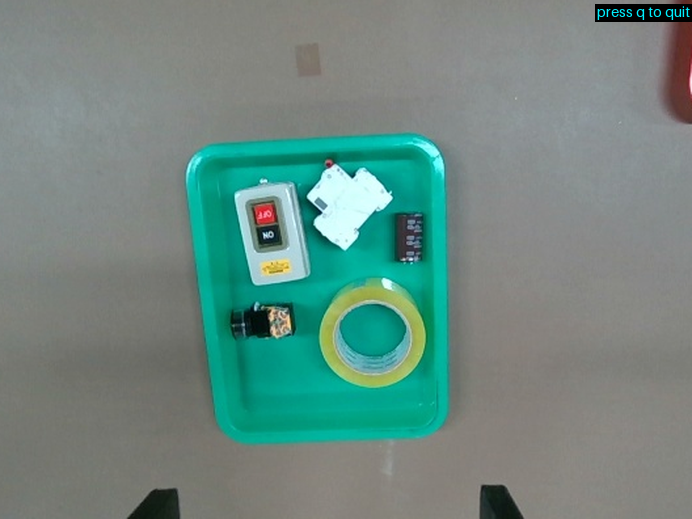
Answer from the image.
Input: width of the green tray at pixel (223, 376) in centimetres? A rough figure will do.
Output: Roughly 26 centimeters
